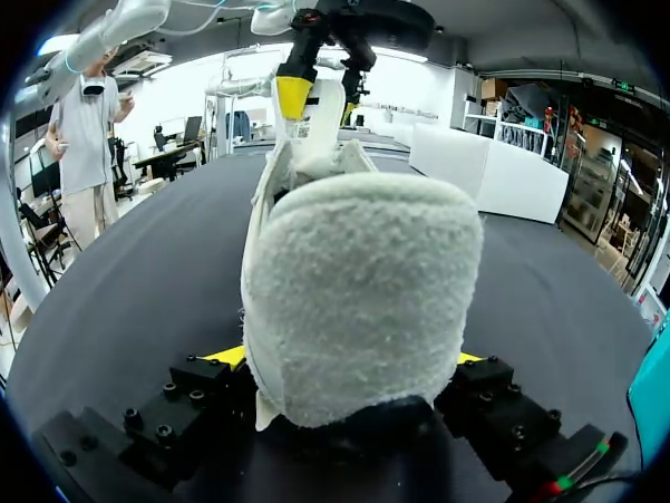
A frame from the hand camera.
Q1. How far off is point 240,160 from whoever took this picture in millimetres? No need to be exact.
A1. about 680 mm

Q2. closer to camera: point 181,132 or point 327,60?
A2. point 327,60

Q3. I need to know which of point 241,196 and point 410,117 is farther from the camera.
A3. point 410,117

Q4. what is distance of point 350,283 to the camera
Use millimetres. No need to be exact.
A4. about 52 mm

